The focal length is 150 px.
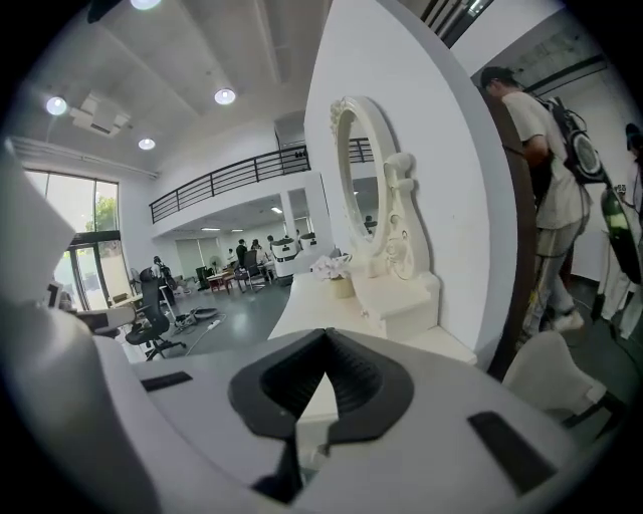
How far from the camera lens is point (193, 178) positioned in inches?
137.67

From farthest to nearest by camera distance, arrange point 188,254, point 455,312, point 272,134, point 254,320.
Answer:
1. point 188,254
2. point 272,134
3. point 254,320
4. point 455,312

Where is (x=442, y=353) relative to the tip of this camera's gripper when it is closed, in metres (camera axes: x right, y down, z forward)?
(0.238, 0.141, 0.122)

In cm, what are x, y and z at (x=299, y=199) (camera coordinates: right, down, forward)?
(-75.2, -164.1, 416.1)

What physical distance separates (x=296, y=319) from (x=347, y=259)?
1.023 feet

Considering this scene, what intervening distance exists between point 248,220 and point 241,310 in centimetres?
366.9

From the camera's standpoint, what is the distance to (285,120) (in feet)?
12.223

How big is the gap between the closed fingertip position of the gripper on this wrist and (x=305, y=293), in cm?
63.7

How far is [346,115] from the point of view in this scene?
0.503 m

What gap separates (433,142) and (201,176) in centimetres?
562.7

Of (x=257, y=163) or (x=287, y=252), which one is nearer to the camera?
(x=287, y=252)

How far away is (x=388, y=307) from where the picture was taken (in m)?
0.296

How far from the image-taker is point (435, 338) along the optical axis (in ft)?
0.892

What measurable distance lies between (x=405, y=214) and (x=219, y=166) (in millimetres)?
5331

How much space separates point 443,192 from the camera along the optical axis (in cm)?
23.9

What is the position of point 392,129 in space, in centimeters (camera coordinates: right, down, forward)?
(17.7, -34.4, 32.0)

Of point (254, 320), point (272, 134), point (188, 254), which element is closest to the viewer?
point (254, 320)

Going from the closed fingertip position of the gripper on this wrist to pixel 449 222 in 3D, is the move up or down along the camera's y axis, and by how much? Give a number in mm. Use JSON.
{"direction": "up", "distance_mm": 119}

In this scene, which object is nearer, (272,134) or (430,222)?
(430,222)

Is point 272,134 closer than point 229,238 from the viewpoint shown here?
Yes

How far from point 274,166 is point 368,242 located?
4.336 m

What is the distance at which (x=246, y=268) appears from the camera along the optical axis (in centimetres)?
336.9

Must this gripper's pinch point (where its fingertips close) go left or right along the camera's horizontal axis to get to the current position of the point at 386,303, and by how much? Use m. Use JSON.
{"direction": "right", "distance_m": 0.139}

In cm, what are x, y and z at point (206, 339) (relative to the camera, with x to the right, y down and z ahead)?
(-163.1, 113.4, 160.8)

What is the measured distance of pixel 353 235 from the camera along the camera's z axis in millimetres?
821

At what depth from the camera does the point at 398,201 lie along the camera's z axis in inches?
13.37

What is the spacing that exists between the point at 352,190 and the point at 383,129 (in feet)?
1.587
